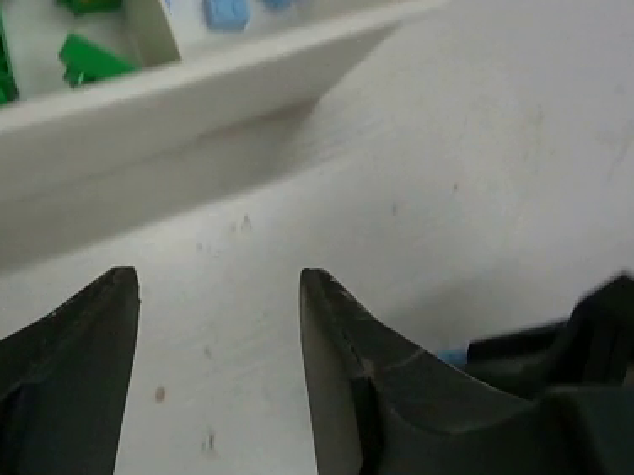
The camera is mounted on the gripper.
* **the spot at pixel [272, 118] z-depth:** 29.2 cm
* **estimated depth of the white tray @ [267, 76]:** 21.7 cm
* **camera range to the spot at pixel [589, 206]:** 33.1 cm
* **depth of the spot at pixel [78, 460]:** 9.6 cm
